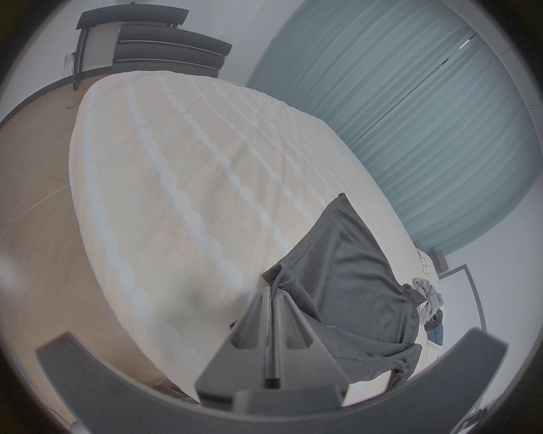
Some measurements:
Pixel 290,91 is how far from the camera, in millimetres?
about 1493 millimetres
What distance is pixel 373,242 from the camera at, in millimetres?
about 319 millimetres
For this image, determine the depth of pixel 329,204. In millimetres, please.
about 295 millimetres
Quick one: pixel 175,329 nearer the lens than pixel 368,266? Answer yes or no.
yes
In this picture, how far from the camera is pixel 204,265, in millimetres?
about 119 millimetres
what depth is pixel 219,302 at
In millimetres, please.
about 111 millimetres
